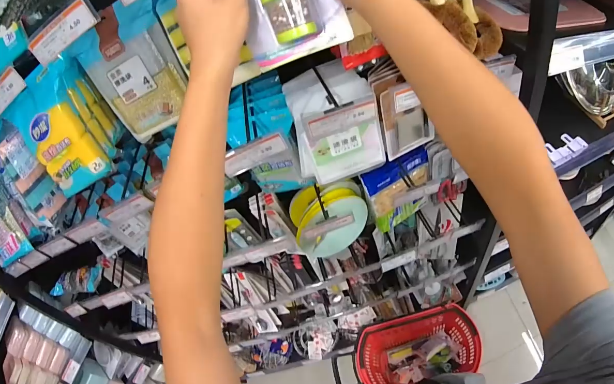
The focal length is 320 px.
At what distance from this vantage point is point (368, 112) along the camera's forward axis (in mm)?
415

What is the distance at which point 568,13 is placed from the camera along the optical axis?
396 millimetres

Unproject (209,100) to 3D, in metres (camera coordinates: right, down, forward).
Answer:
(-0.085, -0.076, 0.253)

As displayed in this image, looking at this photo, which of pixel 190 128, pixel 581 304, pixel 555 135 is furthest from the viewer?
pixel 555 135

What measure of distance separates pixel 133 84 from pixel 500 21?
611 millimetres

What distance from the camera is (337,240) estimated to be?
28.91 inches

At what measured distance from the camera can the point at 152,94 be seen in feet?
1.36

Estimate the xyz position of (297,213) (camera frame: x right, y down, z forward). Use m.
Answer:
(-0.023, 0.048, 0.718)

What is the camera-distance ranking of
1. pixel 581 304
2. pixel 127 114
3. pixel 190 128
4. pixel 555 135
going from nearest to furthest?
pixel 581 304, pixel 190 128, pixel 127 114, pixel 555 135

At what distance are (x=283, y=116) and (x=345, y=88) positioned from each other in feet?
0.36

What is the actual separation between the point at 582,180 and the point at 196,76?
3.764 ft

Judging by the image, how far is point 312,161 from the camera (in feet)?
1.77

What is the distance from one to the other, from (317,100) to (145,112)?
0.28 m

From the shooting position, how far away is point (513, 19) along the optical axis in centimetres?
42.6

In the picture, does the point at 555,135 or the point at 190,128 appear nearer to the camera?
the point at 190,128

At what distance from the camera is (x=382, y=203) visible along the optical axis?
68.0cm

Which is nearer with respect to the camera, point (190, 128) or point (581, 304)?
point (581, 304)

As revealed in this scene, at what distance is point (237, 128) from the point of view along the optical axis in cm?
55.9

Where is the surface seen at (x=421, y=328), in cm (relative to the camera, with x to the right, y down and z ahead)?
(45.4, 57.2, 116.1)

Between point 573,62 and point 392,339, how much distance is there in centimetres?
124.4

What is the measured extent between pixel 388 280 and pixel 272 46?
49.86 inches

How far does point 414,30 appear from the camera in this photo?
21.7 cm
